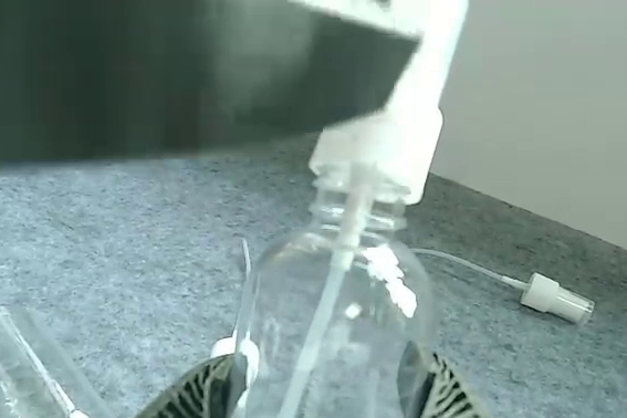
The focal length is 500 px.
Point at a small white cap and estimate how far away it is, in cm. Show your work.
Location: (544, 295)
Opposite edges: (527, 287), (589, 315)
Span in pixels = sqrt((589 - 527)^2 + (315 - 287)^2) = 68 px
Actual span: about 4.3 cm
Depth = focal length * actual span / span in pixels = 500 * 4.3 / 68 = 31.6 cm
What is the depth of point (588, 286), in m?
0.370
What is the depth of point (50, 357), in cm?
25.7
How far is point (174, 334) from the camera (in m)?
0.281
